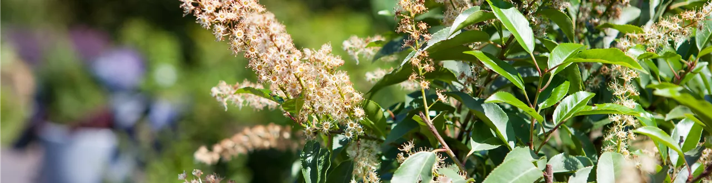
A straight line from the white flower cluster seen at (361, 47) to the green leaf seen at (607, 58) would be 0.327 meters long.
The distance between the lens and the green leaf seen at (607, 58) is 0.711 meters.
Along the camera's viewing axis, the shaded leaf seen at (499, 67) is 0.733 meters out.
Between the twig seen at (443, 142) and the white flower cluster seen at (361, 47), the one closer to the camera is the twig.
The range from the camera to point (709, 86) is 0.872 meters.
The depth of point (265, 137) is 1.072 meters.
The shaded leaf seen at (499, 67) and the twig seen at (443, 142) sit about 0.088 meters from each other.
